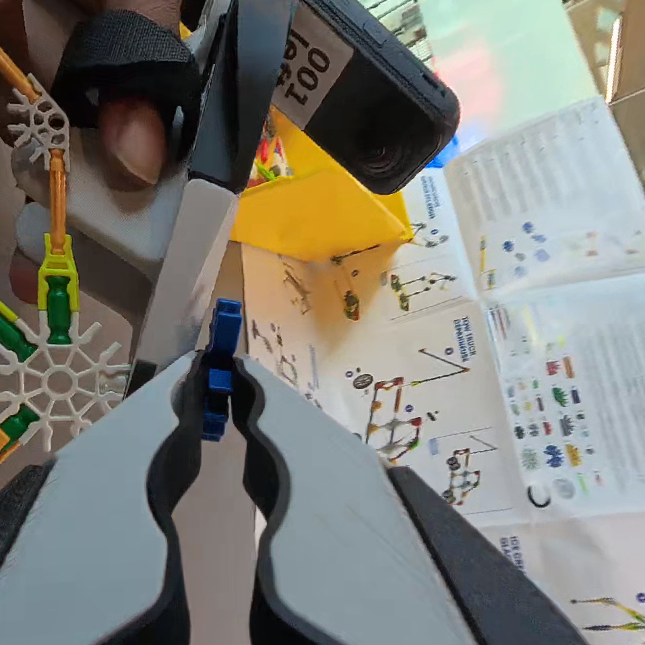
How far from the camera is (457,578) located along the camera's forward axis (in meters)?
0.075

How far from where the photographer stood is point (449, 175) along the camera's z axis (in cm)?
60.5

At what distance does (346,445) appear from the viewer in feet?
0.336

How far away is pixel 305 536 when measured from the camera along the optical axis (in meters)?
0.078

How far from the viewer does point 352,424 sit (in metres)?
0.489

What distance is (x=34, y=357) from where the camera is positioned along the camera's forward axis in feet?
0.412

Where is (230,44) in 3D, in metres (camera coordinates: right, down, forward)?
(-0.027, -0.073, 0.161)

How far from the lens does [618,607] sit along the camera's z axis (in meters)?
0.393

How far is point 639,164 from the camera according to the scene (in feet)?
16.561

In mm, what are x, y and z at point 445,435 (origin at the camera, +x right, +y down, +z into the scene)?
(96, 100, 465)

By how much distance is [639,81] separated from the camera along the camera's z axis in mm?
5012
